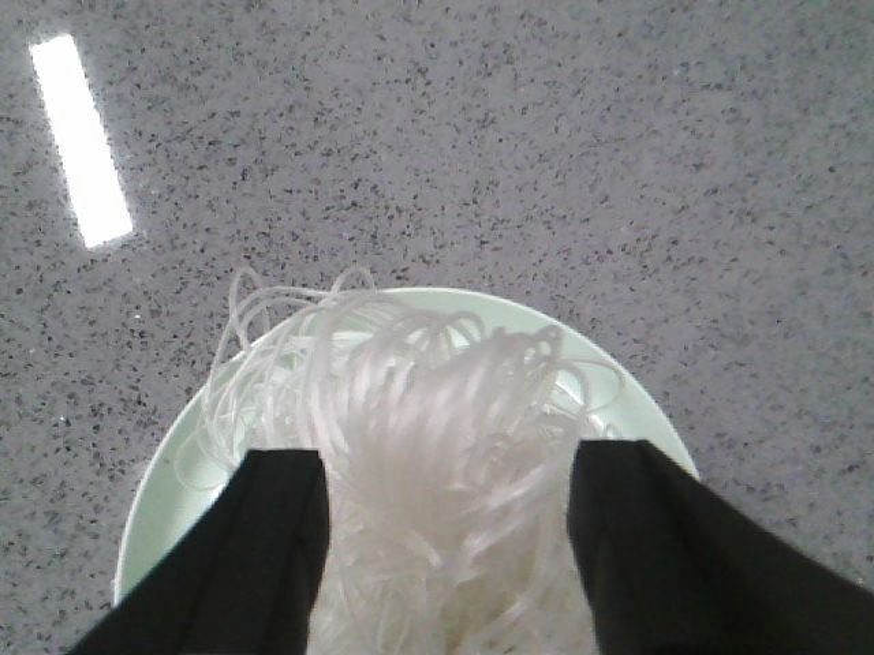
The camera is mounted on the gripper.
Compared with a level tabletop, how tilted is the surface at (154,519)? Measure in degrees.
45 degrees
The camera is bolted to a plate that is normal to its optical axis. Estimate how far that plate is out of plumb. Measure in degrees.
65 degrees
